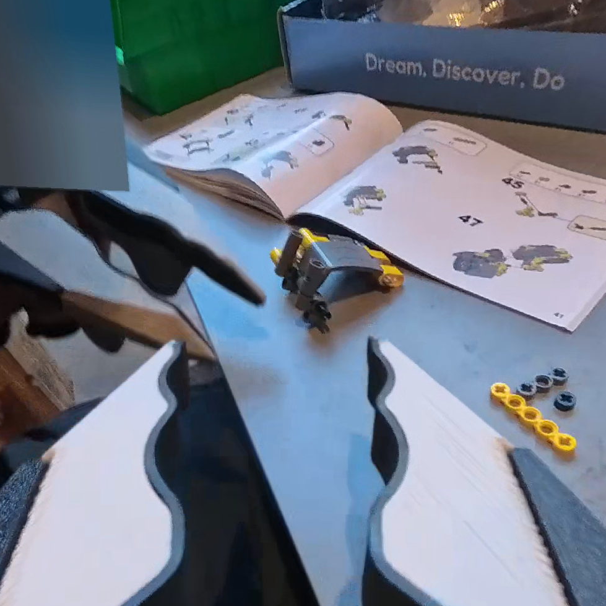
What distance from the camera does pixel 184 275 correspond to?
9.95 inches

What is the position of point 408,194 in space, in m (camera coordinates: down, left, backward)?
(-0.061, -0.061, -0.318)

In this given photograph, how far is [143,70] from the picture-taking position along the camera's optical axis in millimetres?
482

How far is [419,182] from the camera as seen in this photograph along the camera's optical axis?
0.33 metres

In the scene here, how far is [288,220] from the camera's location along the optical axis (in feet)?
1.11

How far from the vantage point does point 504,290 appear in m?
0.26

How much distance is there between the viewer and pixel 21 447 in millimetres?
399

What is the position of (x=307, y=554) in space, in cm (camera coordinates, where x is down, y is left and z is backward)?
(9.1, -0.1, -16.7)

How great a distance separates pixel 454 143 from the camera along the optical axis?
1.158ft

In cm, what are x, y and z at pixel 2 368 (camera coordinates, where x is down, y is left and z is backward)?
(13.1, 58.0, -92.6)

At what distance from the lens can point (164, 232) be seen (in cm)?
22.9

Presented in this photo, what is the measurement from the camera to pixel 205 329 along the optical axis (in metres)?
0.27
